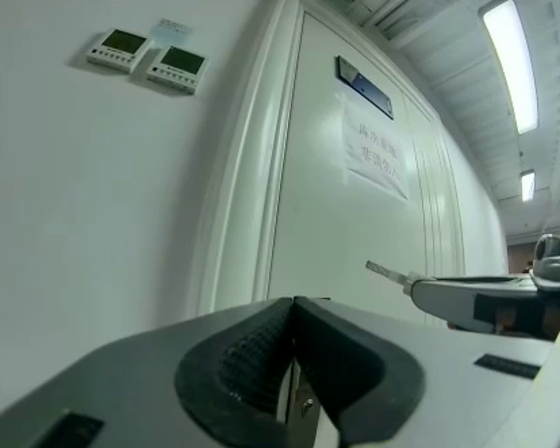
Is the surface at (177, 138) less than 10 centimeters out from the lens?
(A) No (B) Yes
A
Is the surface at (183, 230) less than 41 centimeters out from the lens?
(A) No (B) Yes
B
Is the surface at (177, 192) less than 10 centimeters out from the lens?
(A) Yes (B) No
B
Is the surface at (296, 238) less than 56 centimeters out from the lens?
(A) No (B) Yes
B
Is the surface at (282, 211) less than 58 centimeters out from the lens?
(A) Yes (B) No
A
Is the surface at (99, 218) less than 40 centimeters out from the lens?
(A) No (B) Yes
B
